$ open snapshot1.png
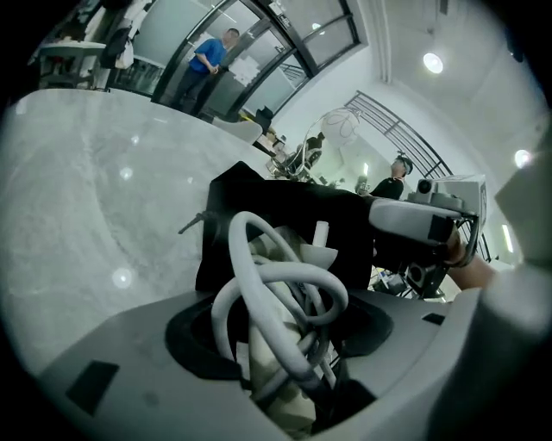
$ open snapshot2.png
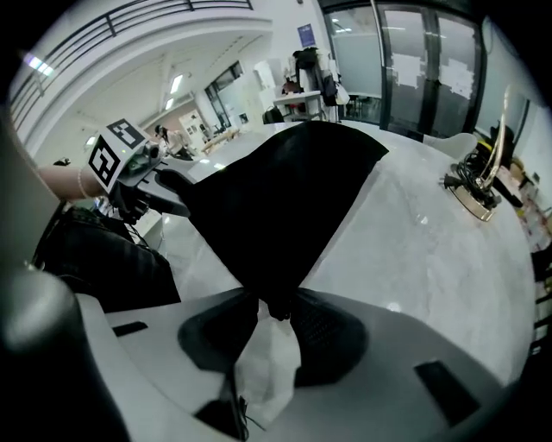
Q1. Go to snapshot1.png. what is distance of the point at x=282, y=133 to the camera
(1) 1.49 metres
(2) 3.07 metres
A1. 2

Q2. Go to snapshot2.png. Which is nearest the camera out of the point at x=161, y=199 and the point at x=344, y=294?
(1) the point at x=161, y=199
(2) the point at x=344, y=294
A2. 2

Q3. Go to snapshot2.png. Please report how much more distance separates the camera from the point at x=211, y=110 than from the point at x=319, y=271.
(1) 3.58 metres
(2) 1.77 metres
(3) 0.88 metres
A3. 1

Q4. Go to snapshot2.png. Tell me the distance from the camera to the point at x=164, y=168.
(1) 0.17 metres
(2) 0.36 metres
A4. 1

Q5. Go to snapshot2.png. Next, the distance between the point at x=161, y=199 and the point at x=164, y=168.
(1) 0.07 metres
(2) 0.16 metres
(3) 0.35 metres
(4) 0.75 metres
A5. 1

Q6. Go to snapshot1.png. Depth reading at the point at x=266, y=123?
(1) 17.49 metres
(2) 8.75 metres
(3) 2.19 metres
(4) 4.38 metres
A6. 3

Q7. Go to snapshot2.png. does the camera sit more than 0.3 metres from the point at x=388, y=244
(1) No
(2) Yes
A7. 1

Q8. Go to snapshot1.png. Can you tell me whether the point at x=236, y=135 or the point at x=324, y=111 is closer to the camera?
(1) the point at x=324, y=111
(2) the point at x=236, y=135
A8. 2

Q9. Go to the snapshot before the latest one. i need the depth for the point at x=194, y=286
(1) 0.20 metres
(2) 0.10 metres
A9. 2

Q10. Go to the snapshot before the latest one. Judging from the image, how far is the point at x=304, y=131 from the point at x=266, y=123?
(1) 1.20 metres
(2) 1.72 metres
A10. 2

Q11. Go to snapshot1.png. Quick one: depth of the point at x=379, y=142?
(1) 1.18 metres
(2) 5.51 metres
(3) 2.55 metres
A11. 3

